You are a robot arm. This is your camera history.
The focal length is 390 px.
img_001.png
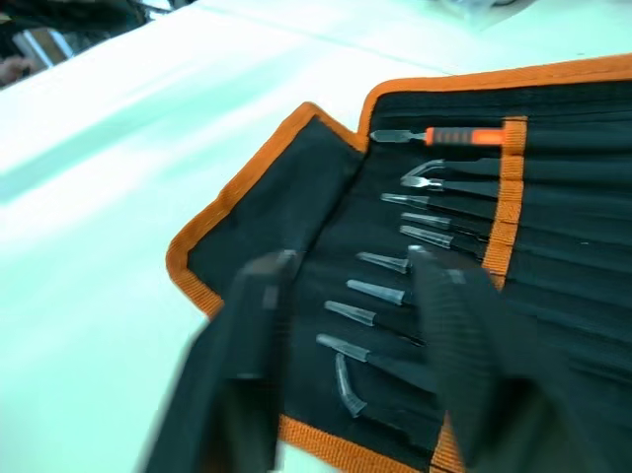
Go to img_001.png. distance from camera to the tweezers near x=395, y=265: 17.1 cm
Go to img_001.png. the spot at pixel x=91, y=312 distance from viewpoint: 19.3 cm
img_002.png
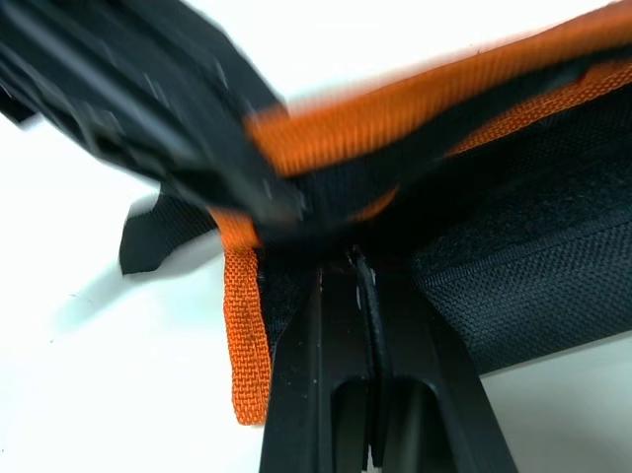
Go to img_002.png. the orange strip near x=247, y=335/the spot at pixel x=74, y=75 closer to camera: the spot at pixel x=74, y=75
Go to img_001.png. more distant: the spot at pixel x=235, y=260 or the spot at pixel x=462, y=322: the spot at pixel x=235, y=260
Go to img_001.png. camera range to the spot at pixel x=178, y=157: 28.2 cm
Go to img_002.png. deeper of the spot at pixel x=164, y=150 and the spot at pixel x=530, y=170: the spot at pixel x=530, y=170
